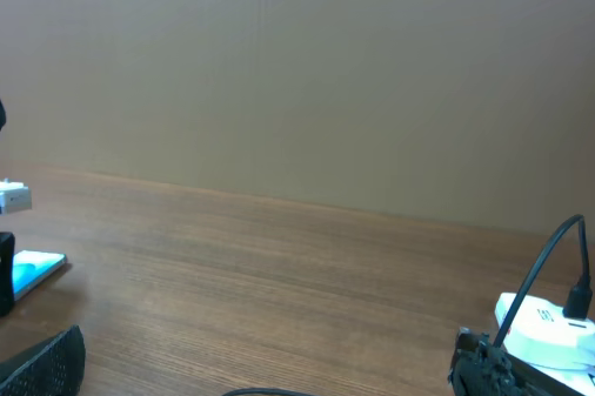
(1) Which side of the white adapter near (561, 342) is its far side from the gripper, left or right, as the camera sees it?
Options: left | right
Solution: right
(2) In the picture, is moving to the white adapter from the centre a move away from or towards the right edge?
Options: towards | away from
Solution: towards
